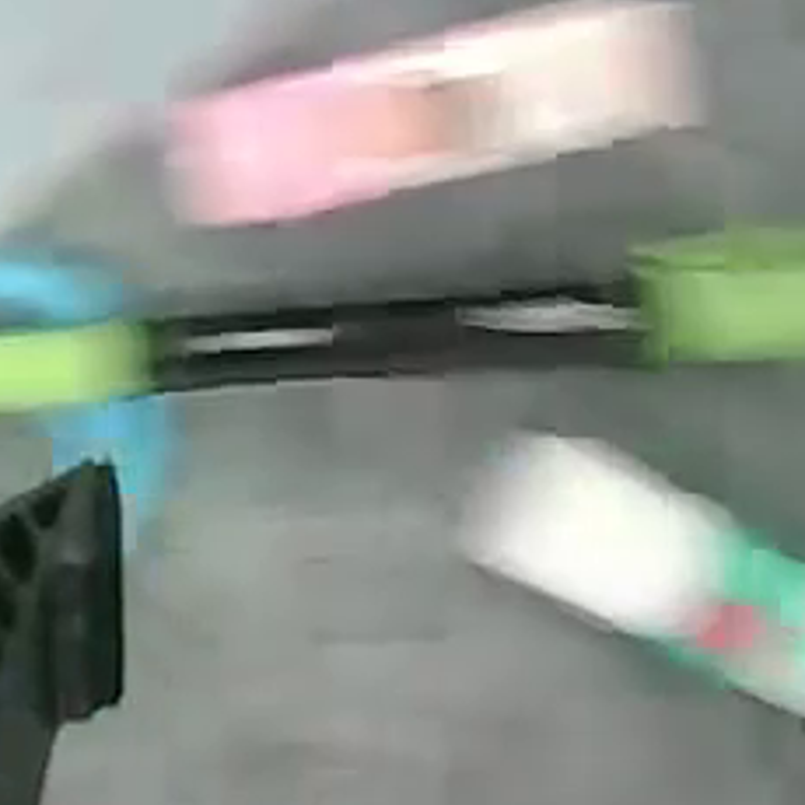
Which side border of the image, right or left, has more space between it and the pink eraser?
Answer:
left
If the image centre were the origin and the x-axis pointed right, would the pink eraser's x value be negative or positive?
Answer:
positive
